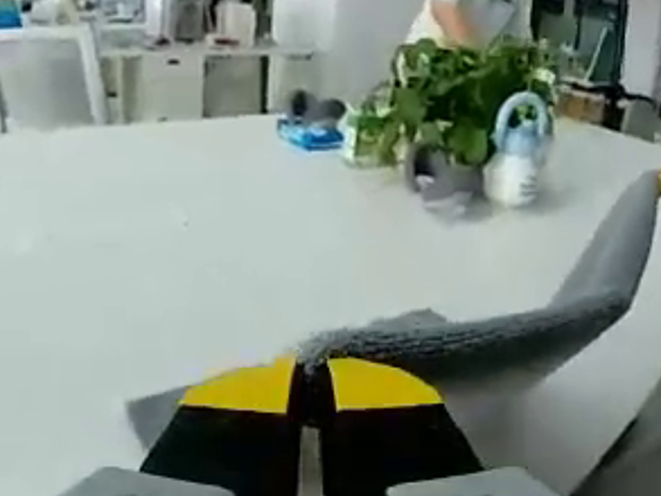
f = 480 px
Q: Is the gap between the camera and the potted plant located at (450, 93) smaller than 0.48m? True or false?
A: false
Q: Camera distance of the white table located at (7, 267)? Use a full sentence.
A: Measured from the camera, the white table located at (7, 267) is 0.510m away.
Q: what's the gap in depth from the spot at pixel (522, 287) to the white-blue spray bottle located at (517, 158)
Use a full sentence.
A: Behind the spot at pixel (522, 287), at a greater camera distance, sits the white-blue spray bottle located at (517, 158), by 0.209m.
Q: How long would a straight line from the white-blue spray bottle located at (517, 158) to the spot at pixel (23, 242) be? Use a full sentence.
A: As the crow flies, the white-blue spray bottle located at (517, 158) to the spot at pixel (23, 242) is 0.817m.
